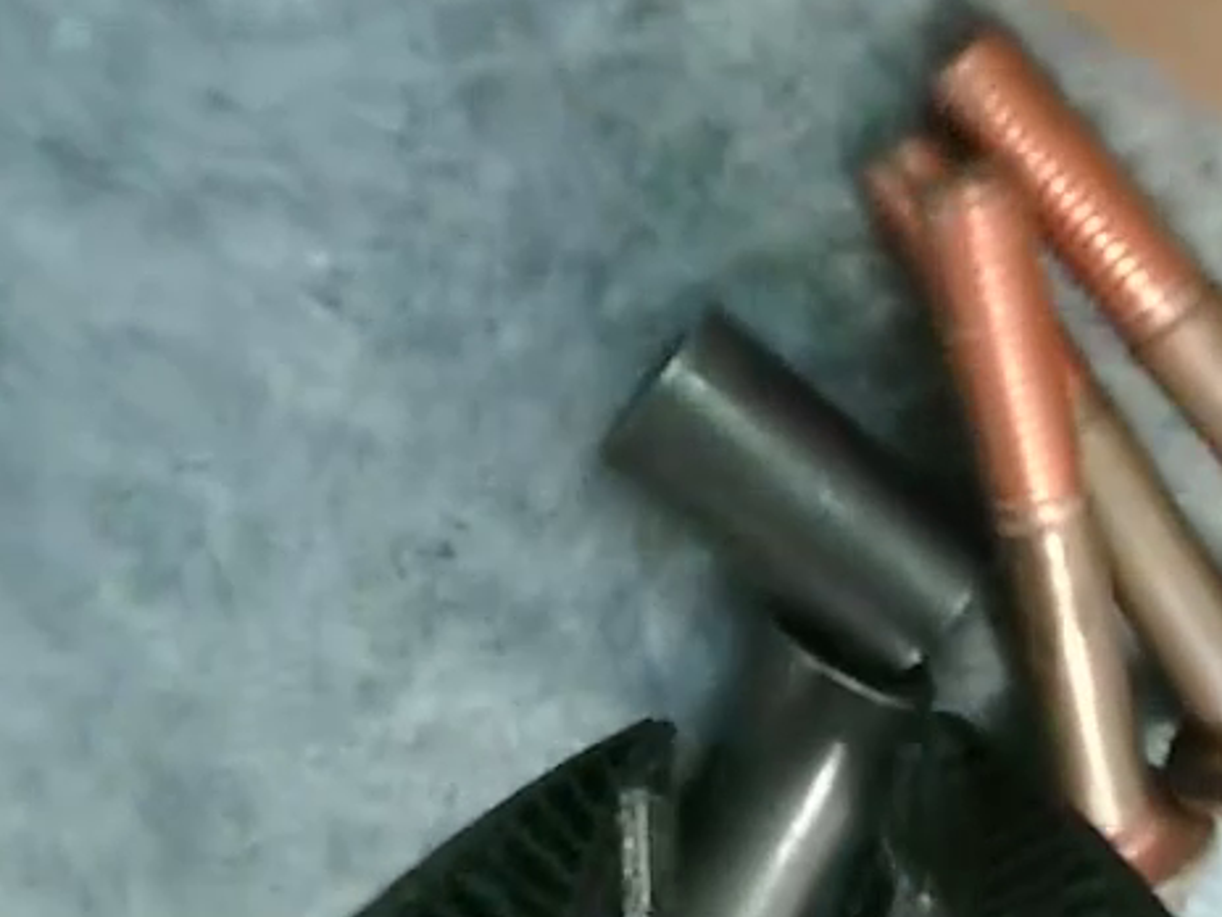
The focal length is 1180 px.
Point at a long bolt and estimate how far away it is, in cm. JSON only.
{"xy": [999, 322], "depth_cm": 9.9}
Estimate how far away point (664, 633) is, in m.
0.12
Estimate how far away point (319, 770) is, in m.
0.13
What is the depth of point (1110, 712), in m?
0.11
